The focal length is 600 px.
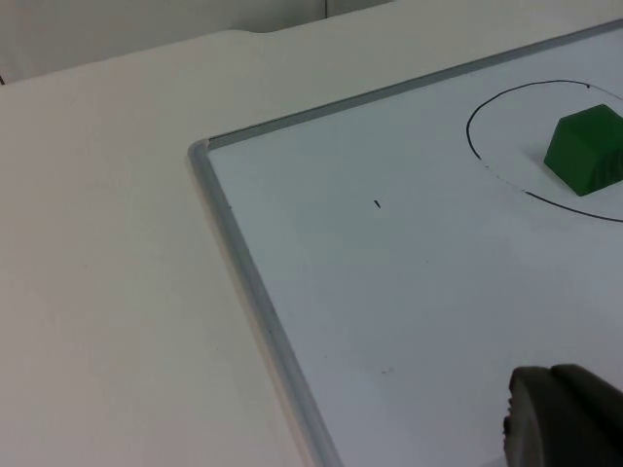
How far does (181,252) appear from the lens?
19.61 inches

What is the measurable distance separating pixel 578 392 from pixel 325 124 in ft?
1.70

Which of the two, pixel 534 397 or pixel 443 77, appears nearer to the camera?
pixel 534 397

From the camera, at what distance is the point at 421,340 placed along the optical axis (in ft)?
1.41

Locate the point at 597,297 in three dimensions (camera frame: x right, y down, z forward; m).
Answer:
(0.210, 0.040, 0.450)

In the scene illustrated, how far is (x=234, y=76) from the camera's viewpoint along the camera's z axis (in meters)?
0.67

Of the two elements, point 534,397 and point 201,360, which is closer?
point 534,397

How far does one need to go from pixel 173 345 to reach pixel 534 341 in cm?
26.0

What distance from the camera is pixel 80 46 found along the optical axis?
69.0cm

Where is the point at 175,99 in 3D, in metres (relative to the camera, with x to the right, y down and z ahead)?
(-0.149, -0.155, 0.642)

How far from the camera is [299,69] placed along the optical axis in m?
0.67

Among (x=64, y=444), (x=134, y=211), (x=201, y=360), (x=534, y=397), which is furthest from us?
(x=134, y=211)

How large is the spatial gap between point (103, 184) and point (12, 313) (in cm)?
14.9

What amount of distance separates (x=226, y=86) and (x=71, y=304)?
0.994ft

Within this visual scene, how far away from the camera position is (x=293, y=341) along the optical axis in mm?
435

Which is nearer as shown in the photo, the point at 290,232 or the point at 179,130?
the point at 290,232

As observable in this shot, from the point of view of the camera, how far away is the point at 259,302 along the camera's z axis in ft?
1.51

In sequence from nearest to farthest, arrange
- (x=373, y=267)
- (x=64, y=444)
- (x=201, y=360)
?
1. (x=64, y=444)
2. (x=201, y=360)
3. (x=373, y=267)

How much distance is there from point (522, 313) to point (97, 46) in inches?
21.84

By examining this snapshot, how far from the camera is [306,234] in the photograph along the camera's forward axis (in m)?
0.50

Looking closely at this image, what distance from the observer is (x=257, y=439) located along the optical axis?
389 millimetres

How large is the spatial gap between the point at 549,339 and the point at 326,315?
160 mm

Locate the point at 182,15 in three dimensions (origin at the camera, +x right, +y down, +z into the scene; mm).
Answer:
(-157, -270, 710)
